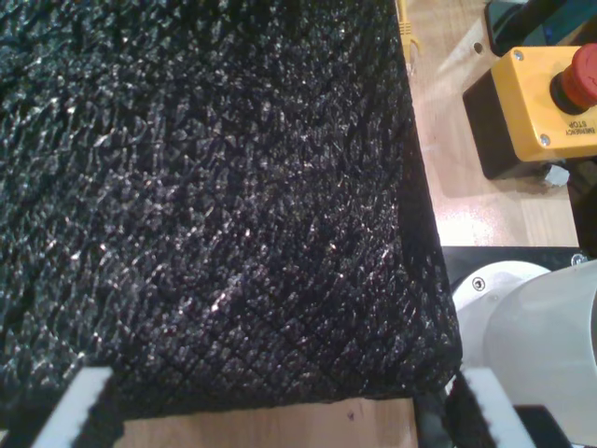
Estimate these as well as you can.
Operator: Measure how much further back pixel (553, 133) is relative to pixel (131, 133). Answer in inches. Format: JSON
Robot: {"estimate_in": 4.0}
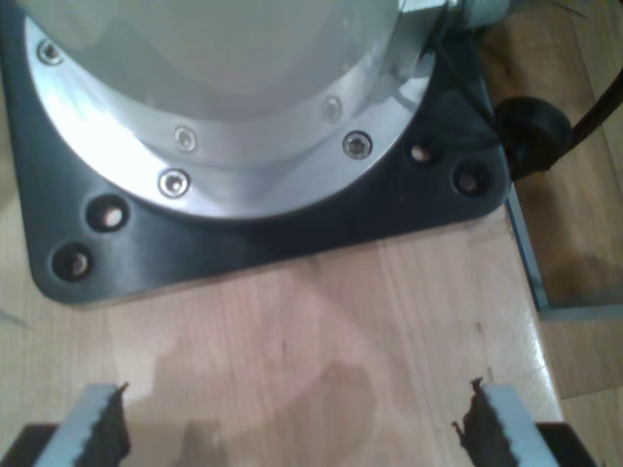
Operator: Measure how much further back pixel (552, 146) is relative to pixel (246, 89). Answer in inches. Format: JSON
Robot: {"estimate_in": 3.8}
